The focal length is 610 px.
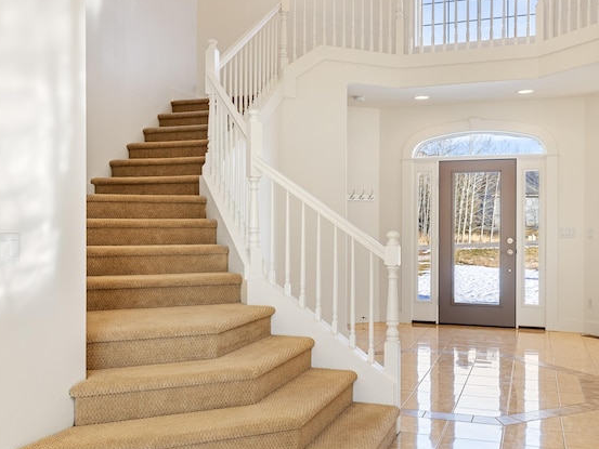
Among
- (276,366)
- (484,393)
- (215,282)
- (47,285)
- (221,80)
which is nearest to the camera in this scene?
(47,285)

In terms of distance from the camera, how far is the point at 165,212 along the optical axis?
4.70m

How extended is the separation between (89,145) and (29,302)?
304cm

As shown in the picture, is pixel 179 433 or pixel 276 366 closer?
pixel 179 433

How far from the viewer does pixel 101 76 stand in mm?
5477

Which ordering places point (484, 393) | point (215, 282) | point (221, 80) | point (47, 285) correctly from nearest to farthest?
1. point (47, 285)
2. point (215, 282)
3. point (484, 393)
4. point (221, 80)

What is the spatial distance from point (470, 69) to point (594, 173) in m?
2.02

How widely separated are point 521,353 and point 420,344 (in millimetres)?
1007

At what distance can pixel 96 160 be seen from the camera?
5.39 m

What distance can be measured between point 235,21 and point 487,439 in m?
6.03

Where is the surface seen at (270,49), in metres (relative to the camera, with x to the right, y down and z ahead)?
(-0.30, -1.81, 6.33)

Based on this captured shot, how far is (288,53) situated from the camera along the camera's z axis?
728 centimetres

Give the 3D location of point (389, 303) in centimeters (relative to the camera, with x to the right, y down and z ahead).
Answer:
(55, 48, 374)

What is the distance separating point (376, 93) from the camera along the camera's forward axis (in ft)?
23.3

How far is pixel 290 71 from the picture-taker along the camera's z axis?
6.45 meters

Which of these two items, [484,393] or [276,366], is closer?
[276,366]

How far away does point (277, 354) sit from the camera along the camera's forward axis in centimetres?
338

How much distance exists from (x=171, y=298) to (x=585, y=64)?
14.7ft

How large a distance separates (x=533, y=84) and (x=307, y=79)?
2449 millimetres

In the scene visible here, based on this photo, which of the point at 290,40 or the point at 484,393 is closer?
the point at 484,393

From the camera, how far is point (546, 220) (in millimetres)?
7417

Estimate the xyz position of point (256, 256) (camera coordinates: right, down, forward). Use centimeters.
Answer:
(-29, 21, 404)

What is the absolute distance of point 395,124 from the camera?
799cm
